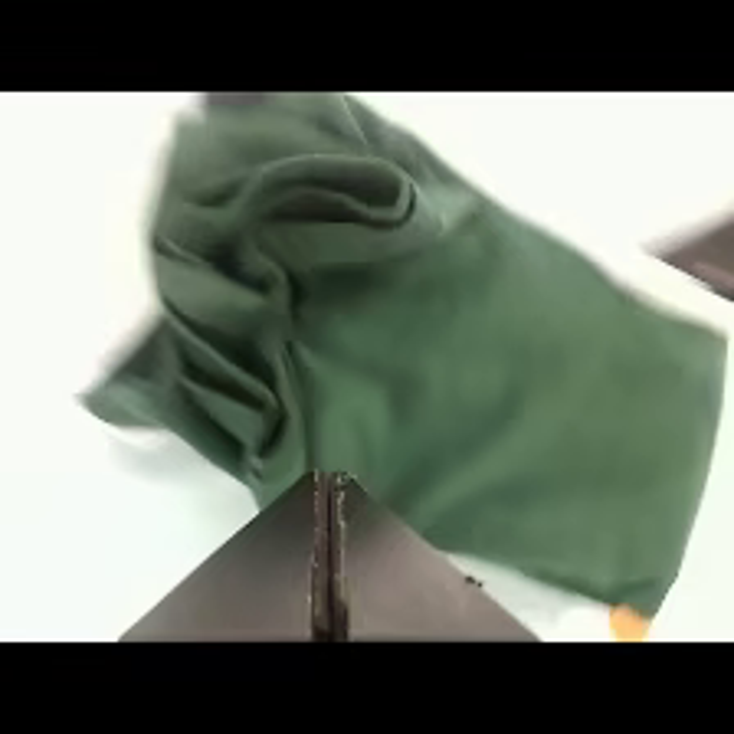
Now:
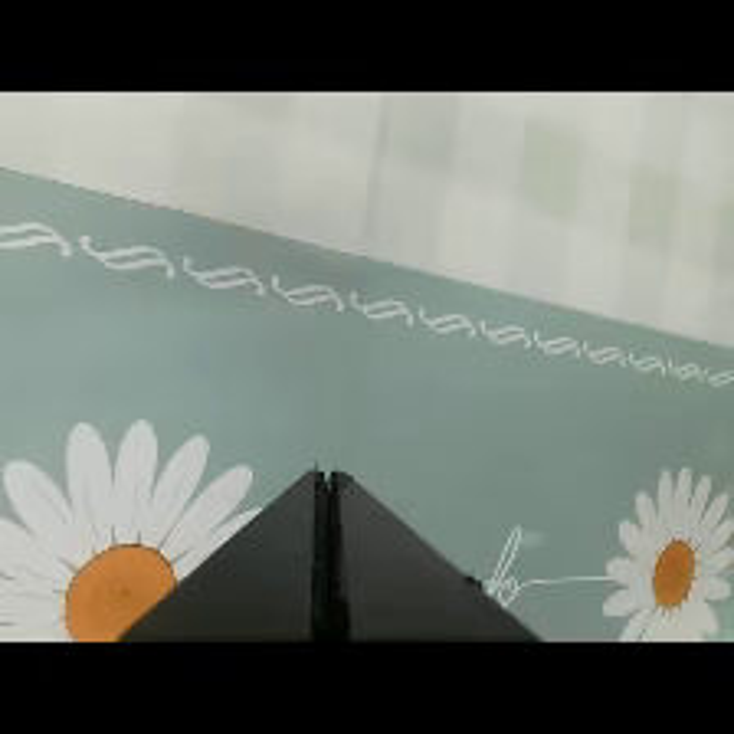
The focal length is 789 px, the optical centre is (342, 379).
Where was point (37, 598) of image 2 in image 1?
out of view
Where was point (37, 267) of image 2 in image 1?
out of view
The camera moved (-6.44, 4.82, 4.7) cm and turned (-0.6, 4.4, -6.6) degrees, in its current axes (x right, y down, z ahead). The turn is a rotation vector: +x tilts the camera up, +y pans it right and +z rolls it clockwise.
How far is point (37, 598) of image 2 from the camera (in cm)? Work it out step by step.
In image 1: out of view, so can't triangulate
Estimated depth ≈ 24.7 cm
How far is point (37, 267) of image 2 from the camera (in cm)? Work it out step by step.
In image 1: out of view, so can't triangulate
Estimated depth ≈ 24.2 cm
